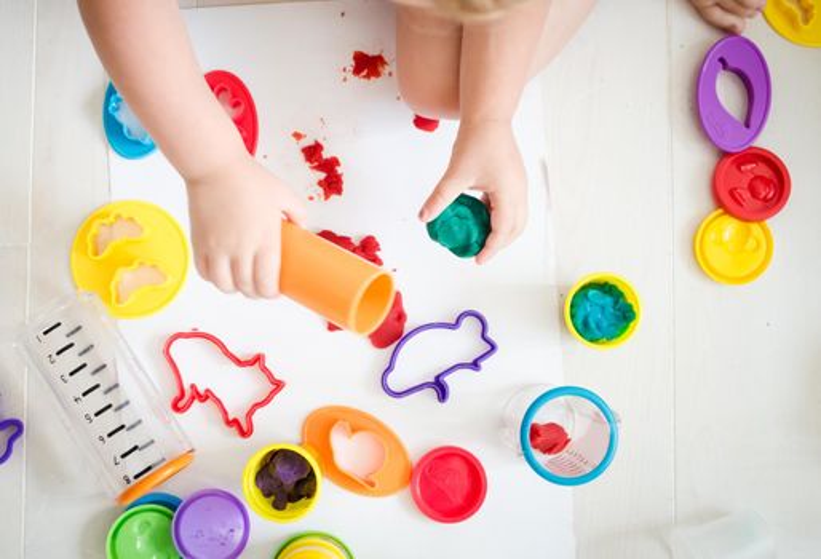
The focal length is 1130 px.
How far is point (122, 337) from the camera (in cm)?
76.5
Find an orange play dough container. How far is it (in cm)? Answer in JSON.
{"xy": [334, 281], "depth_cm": 60.6}
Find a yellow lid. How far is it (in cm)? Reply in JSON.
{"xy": [130, 257], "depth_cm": 76.0}
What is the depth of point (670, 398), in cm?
77.2
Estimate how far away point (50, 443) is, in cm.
77.0
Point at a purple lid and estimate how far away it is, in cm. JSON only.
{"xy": [753, 82], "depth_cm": 76.9}
